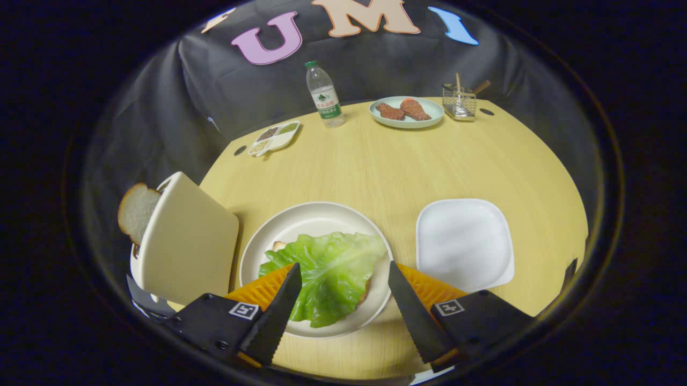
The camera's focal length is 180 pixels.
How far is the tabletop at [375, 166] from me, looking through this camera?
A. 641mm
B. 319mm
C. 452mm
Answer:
B. 319mm
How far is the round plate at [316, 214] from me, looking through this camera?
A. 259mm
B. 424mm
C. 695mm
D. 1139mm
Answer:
A. 259mm
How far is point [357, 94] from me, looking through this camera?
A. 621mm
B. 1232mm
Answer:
A. 621mm
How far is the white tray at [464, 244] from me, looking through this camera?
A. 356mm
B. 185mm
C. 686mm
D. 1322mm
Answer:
B. 185mm
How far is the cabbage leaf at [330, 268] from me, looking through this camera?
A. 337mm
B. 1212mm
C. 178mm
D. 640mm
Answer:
C. 178mm
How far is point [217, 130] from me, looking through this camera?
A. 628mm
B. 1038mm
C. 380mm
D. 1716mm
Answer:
A. 628mm
